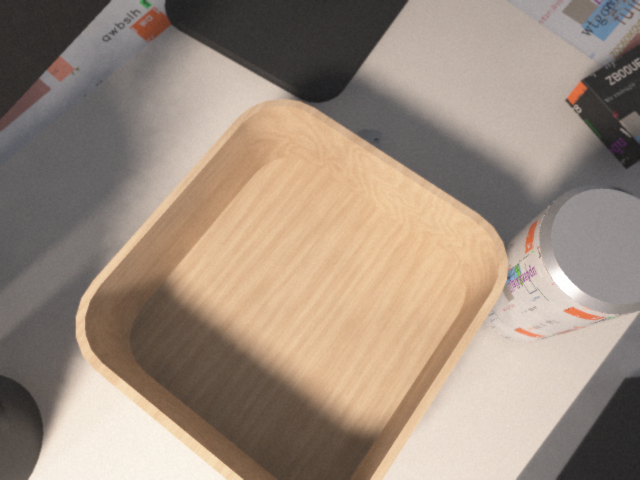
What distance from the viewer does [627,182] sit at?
1.299 feet

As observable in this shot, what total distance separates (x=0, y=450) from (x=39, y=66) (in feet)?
0.688

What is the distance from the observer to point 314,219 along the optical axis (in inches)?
15.09

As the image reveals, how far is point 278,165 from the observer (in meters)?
0.396

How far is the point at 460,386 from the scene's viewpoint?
1.152 feet

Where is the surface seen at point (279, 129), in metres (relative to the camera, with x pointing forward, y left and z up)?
(0.356, 0.027, 0.075)

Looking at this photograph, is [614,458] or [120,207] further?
[614,458]

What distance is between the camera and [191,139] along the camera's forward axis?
406 millimetres

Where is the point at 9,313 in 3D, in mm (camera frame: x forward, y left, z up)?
(365, 215, -51)

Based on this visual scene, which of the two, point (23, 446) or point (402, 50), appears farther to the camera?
point (402, 50)

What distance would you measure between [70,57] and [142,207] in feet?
0.491

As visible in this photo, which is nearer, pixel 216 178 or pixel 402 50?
pixel 216 178

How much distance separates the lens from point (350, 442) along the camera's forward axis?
0.338m

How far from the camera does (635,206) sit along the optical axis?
259 millimetres

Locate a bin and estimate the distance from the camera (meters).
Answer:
[293, 301], 0.365 meters

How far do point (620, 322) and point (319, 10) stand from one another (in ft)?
1.073

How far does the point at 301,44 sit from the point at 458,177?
16.3 cm

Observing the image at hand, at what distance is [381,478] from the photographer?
0.870 ft
